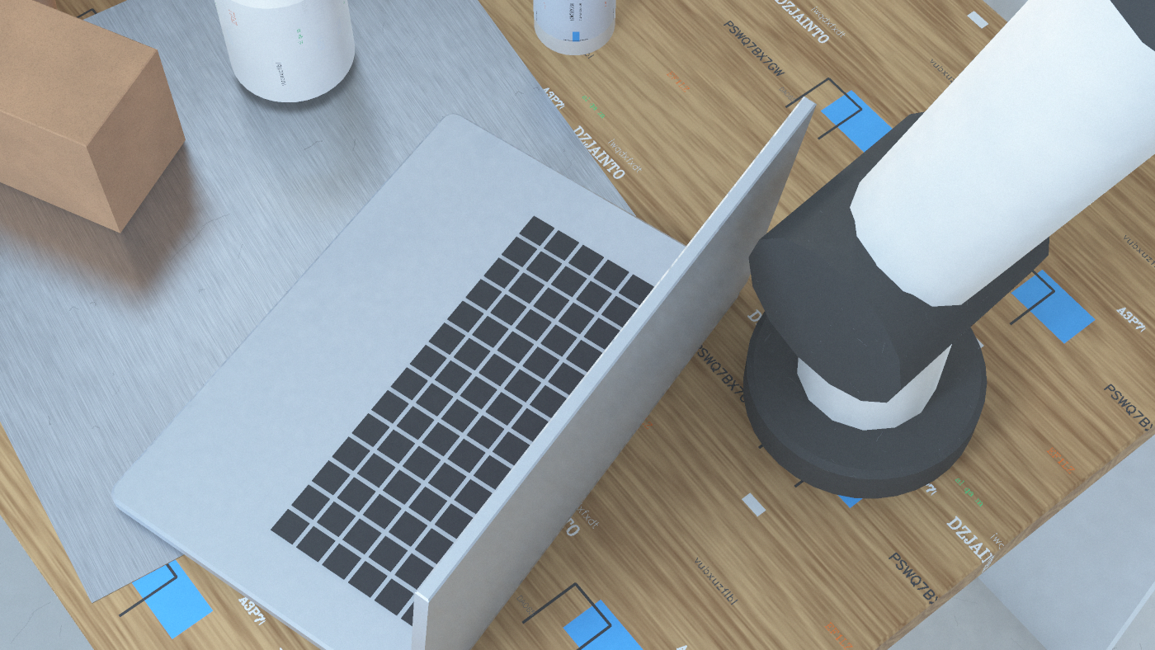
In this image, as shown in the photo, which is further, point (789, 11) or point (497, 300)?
point (789, 11)

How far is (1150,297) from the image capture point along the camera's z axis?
118.9cm

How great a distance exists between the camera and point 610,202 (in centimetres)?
121.0

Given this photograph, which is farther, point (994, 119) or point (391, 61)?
point (391, 61)

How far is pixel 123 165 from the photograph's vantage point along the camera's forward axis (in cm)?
117.9

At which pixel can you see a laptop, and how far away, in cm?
(441, 391), 114.0 cm

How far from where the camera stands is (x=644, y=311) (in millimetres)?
933

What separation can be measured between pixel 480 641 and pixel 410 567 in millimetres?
58

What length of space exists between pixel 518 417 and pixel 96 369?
26.3cm

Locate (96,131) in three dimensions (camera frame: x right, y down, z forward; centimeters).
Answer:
(-28.7, -11.6, 113.2)

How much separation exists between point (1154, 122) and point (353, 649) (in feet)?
1.784

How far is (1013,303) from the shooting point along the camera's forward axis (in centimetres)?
118.7

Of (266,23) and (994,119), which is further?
(266,23)

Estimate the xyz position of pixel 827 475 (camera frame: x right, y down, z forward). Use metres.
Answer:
(0.146, 0.088, 1.101)

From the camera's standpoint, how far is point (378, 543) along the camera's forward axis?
43.03 inches

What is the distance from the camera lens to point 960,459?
3.718 ft

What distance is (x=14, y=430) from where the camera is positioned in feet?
3.747

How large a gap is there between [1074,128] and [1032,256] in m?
0.247
